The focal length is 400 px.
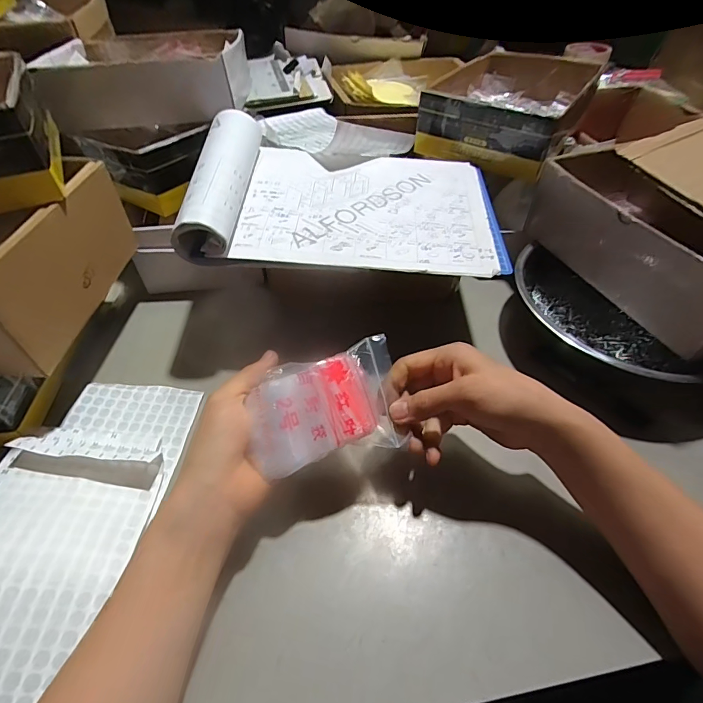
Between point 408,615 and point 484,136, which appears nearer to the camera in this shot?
point 408,615

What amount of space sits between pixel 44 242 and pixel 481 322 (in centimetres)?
46.1

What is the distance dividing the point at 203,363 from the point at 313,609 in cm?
29.8

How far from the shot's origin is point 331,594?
31.5cm

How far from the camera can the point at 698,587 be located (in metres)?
0.27

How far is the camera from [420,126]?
21.62 inches

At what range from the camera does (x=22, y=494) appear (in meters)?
0.34

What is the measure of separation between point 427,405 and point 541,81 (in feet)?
2.06

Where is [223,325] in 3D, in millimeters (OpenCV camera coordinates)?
(-165, -34, 524)

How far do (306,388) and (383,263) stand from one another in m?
0.15

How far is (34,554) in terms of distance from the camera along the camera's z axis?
0.30 meters

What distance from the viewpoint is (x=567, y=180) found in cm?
44.7

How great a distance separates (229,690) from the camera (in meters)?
0.28

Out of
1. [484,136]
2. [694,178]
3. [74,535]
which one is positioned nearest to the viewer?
[74,535]

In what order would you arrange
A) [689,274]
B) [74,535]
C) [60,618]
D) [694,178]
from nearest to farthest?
[60,618] → [74,535] → [689,274] → [694,178]

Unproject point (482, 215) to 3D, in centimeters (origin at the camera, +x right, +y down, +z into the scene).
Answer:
(14.7, -15.3, 45.3)

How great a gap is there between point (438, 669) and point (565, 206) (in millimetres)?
464

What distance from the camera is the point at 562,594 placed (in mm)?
312

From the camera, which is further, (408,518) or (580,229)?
(580,229)

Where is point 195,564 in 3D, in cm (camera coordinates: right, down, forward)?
(-10.1, 13.8, 26.4)

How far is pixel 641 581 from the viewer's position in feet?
0.98

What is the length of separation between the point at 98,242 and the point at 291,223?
0.19 m

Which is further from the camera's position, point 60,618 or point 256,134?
point 256,134
